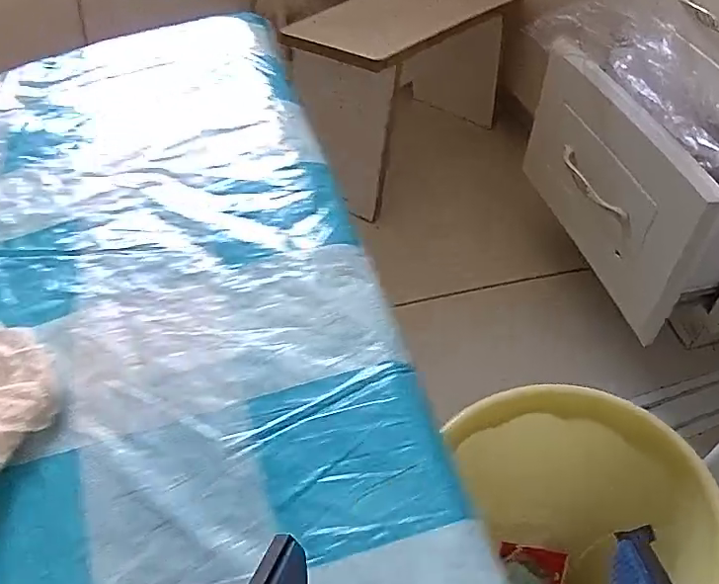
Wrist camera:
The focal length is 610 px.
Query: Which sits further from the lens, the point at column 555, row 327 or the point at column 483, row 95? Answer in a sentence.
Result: Measured from the camera, the farther of the point at column 483, row 95 and the point at column 555, row 327 is the point at column 483, row 95.
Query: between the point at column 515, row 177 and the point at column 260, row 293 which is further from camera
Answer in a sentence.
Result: Out of the point at column 515, row 177 and the point at column 260, row 293, the one further from the camera is the point at column 515, row 177.
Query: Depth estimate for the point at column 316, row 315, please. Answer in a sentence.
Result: Seen from the camera, the point at column 316, row 315 lies at a depth of 203 mm.
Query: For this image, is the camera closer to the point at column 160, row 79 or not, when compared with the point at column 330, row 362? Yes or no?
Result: No
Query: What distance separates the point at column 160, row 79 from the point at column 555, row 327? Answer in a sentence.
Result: As the crow flies, the point at column 160, row 79 to the point at column 555, row 327 is 590 mm.
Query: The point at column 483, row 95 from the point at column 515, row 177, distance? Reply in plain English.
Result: Straight-line distance, the point at column 483, row 95 to the point at column 515, row 177: 175 mm.
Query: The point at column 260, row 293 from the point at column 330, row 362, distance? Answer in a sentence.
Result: The actual distance between the point at column 260, row 293 and the point at column 330, row 362 is close to 39 mm.
